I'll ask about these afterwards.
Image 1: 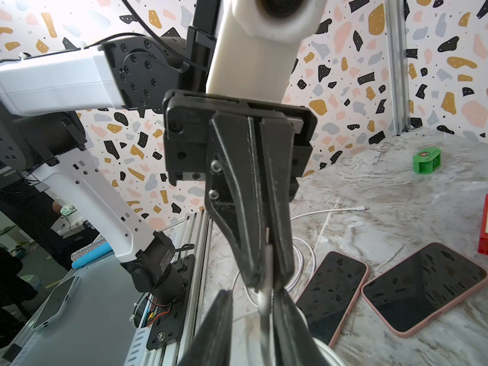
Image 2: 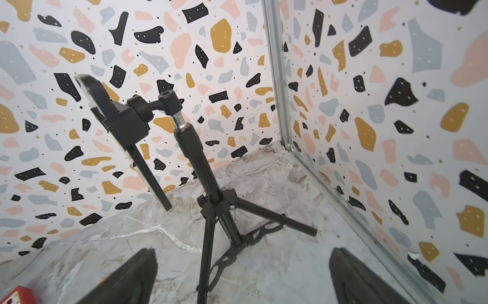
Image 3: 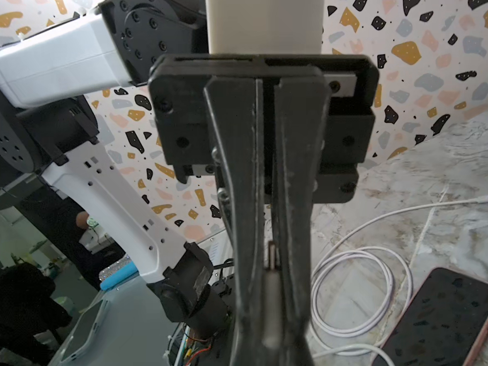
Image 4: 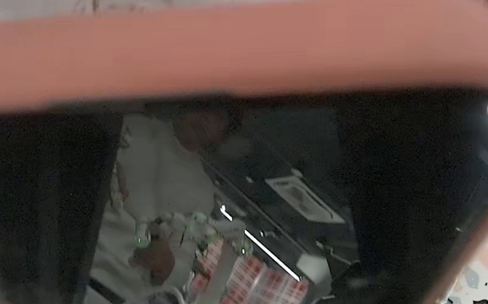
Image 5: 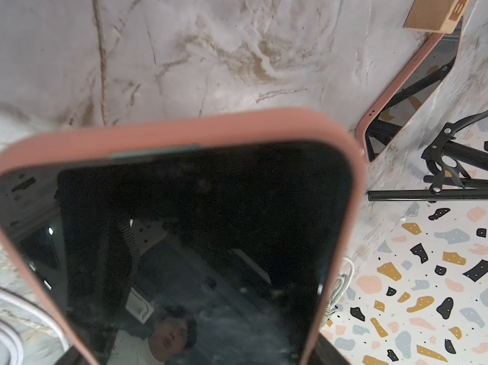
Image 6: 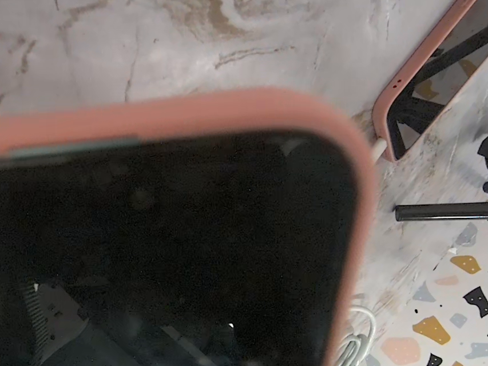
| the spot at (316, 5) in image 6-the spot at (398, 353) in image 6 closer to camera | the spot at (316, 5) in image 6 |
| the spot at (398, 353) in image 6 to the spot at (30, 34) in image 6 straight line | 84.7 centimeters |
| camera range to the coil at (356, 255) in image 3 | 42.3 centimeters |
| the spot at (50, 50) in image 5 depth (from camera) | 9.7 centimeters |
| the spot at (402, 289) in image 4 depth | 6.2 centimeters |
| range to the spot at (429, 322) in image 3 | 28.4 centimeters |
